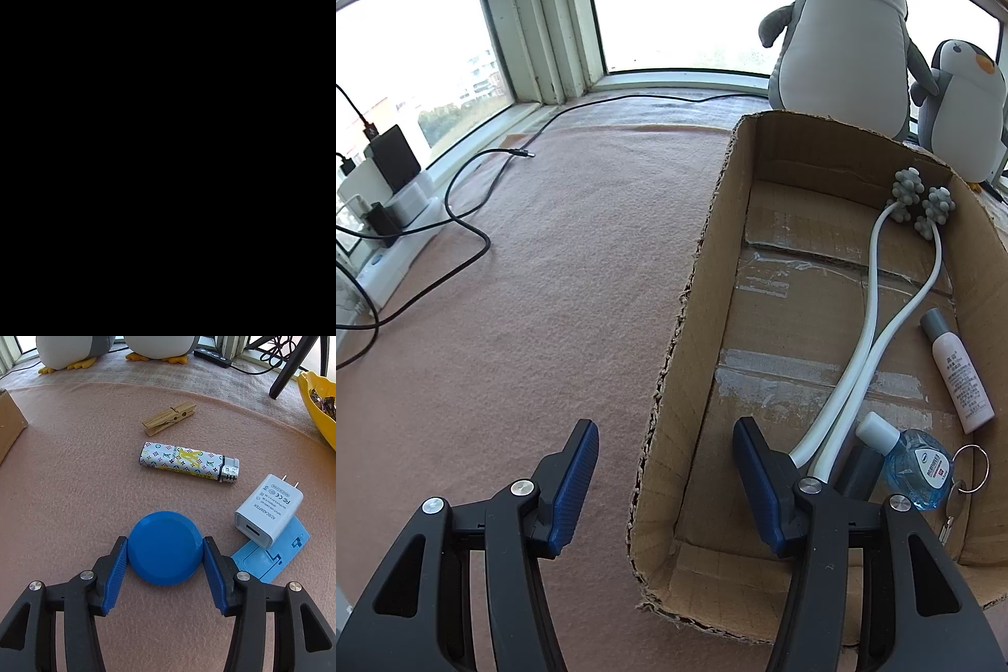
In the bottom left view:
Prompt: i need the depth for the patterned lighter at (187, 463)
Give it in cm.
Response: 14.1 centimetres

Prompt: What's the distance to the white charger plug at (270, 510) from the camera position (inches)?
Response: 4.2 inches

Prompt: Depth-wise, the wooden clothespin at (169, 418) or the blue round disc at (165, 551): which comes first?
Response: The blue round disc

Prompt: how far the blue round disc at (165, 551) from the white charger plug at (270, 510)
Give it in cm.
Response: 7.4 centimetres

